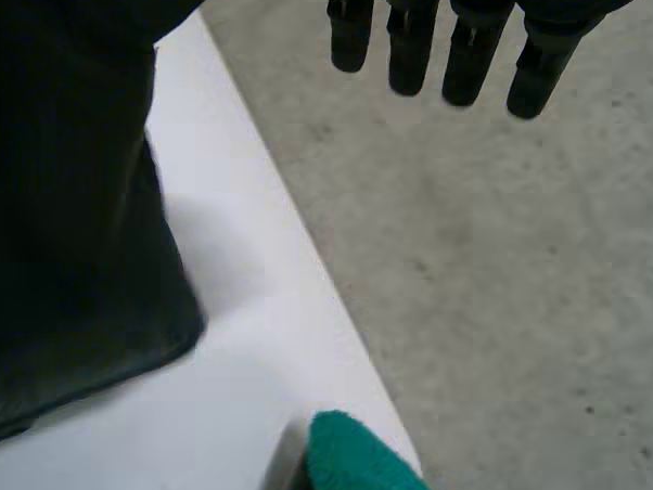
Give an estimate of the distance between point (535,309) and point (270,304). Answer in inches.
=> 12.7 inches.
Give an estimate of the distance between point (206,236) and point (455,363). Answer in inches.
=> 14.1 inches.
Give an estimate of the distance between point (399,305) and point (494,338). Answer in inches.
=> 4.6 inches.
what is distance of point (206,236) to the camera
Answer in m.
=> 0.295 meters.
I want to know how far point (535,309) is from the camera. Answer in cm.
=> 48.8 centimeters.
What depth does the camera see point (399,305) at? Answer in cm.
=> 52.5 centimeters.
